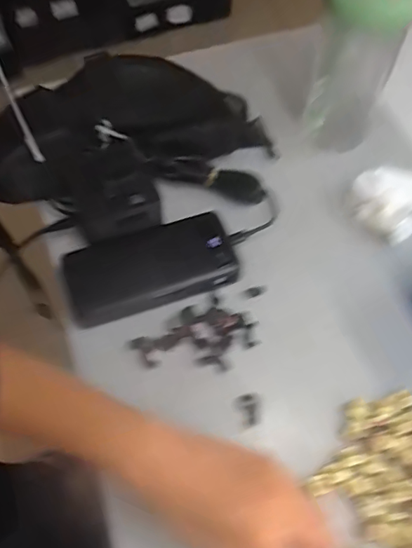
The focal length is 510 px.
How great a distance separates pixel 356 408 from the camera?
1.340 feet

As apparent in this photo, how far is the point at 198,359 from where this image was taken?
44.1 cm

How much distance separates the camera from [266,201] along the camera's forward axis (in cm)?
52.2

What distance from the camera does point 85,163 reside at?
0.521m

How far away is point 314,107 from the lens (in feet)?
1.900

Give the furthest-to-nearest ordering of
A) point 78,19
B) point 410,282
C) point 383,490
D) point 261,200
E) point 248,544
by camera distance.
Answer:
point 78,19 > point 261,200 > point 410,282 > point 383,490 > point 248,544

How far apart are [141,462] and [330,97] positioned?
16.77 inches

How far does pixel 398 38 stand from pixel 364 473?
37.4 cm

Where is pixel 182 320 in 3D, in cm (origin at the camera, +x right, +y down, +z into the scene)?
(-2.1, 4.3, 46.1)

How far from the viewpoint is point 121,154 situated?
50.6cm

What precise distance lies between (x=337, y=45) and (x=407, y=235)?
0.190m

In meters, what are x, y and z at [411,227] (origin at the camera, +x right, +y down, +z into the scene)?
(0.199, -0.044, 0.511)

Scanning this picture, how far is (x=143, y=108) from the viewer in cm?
58.1

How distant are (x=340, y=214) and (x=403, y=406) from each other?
0.659 ft

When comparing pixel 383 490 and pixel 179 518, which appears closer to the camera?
pixel 179 518

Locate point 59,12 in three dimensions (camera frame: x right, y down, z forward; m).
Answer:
(-0.513, -0.907, 1.833)

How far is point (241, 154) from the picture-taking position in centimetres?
55.7

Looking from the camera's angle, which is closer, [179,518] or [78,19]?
[179,518]

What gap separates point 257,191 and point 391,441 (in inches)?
10.43

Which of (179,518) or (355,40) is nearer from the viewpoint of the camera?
(179,518)

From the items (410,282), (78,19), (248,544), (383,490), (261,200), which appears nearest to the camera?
(248,544)

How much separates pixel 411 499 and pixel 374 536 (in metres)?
0.039

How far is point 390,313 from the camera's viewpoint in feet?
1.525
